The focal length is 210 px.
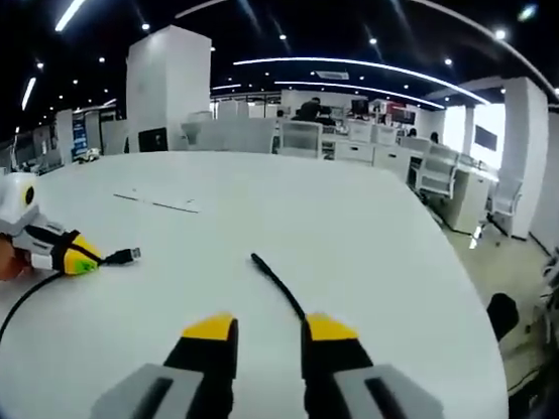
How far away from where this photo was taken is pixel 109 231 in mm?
270

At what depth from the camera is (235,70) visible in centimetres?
476.1

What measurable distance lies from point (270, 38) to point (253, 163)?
4.02 meters

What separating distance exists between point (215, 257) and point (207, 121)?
39.33 inches

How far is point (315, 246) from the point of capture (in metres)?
0.28

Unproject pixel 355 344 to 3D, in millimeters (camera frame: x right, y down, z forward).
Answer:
(33, 57, 73)

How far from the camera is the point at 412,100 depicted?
5.00 meters

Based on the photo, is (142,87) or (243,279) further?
(142,87)

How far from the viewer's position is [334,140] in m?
2.10

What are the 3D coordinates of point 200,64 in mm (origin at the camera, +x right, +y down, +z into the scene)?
(-1238, -2359, 2672)

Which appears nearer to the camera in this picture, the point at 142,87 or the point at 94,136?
the point at 142,87

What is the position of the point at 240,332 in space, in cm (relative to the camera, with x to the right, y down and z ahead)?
(-3.0, 10.0, 15.0)

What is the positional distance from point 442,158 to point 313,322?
241.0 centimetres

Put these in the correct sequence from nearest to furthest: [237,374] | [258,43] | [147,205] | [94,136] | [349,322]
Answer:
[237,374] → [349,322] → [147,205] → [258,43] → [94,136]

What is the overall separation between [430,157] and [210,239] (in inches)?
89.81

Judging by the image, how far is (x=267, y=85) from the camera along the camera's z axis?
5022mm

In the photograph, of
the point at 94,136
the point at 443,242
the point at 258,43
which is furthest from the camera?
the point at 94,136

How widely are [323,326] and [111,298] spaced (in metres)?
0.21

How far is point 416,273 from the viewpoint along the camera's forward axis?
0.22 metres

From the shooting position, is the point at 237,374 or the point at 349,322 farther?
the point at 349,322

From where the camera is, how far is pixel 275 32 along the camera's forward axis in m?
2.90

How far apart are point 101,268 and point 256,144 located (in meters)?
0.89

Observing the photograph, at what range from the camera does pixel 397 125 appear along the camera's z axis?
165.10 inches
